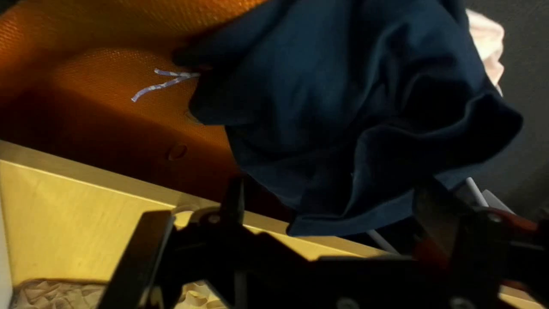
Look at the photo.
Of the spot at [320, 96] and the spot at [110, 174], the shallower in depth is the spot at [320, 96].
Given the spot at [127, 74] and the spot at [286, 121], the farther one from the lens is the spot at [127, 74].
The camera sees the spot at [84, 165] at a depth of 35 centimeters.
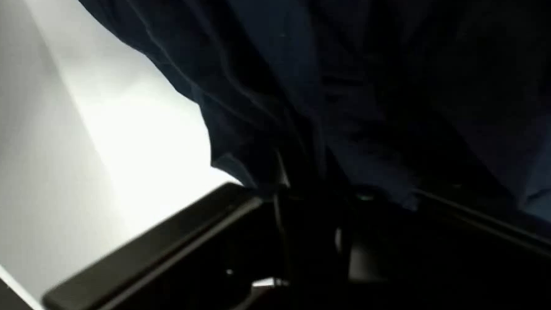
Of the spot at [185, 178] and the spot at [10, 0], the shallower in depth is the spot at [10, 0].
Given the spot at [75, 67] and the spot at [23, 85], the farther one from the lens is the spot at [75, 67].
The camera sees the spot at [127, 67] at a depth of 35 centimeters.
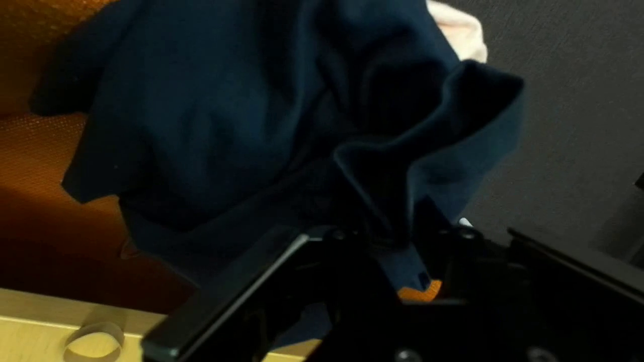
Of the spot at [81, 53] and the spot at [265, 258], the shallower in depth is the spot at [265, 258].
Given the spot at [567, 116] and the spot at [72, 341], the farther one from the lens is the spot at [567, 116].
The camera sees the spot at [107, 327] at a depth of 30 centimeters.
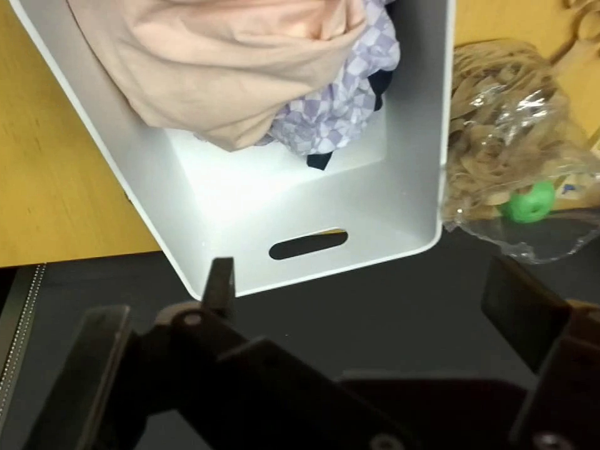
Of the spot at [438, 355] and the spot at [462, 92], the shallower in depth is the spot at [462, 92].
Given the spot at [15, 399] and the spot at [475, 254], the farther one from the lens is the spot at [475, 254].
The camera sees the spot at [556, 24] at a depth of 52 centimeters.
